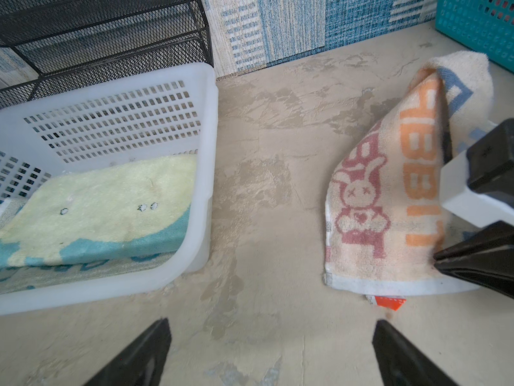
Q1. If the image were cropped to keep only x >= width / 2, would the part of the white basket seen at x=145, y=115 be cut out?
A1. Yes.

Q2. Cutting the print down the middle and keeping only the right piece, would you still have most of the white basket seen at x=145, y=115?
A2. No.

Q3. Which side edge of the frame is the towel seen at x=389, y=225 farthest from: right or left?
A3. Left.

